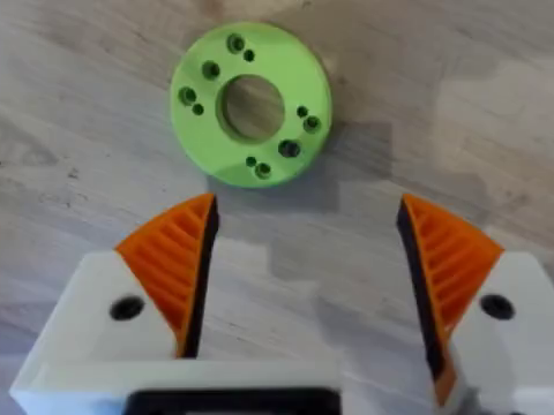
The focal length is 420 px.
Planning a pinch grasp on the green disc: how wide is it? Use centimetres. No need to be exact.
9 centimetres.

distance camera the green disc
Use centimetres. No need to be exact.
23 centimetres.

